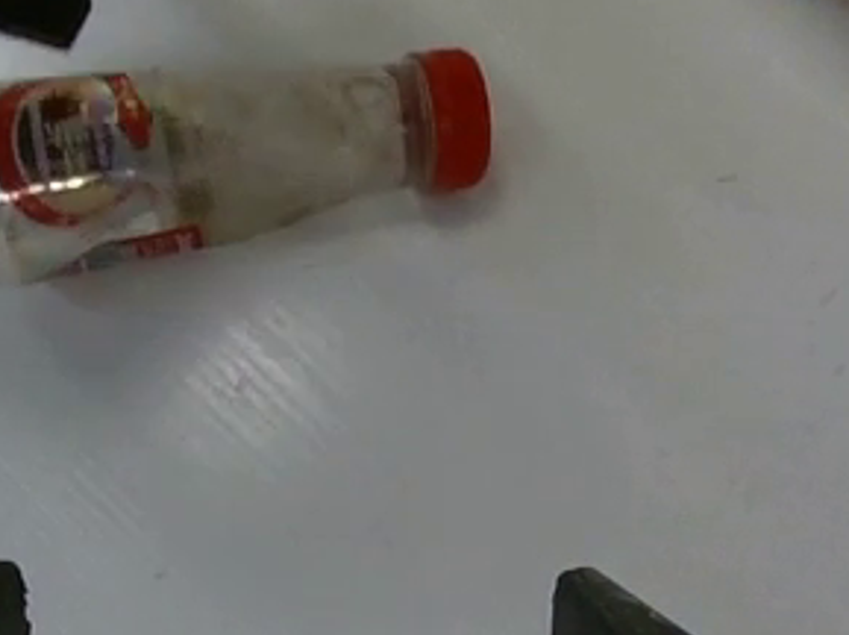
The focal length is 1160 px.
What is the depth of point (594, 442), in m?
0.341
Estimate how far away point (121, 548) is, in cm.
34.3
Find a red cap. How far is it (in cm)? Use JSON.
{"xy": [456, 83], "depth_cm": 32.4}
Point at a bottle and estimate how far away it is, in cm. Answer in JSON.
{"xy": [77, 171], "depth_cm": 30.5}
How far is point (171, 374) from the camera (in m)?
0.348
